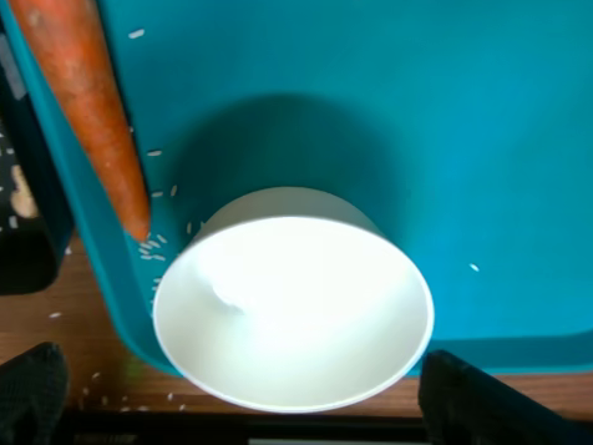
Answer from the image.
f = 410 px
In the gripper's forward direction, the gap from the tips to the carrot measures 79 millimeters.
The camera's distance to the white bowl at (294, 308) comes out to 228 millimeters.
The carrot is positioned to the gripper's left.
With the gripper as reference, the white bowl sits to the right.
